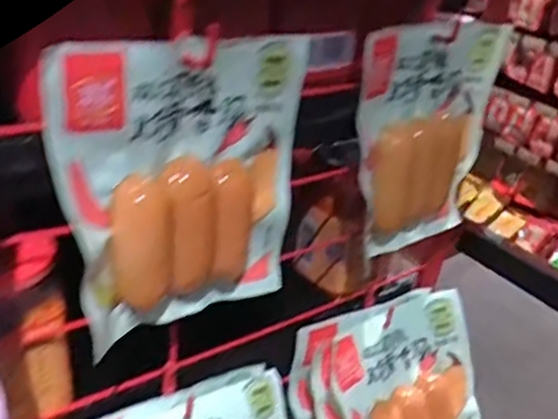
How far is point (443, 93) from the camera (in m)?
0.41
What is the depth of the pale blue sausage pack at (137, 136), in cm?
32.3
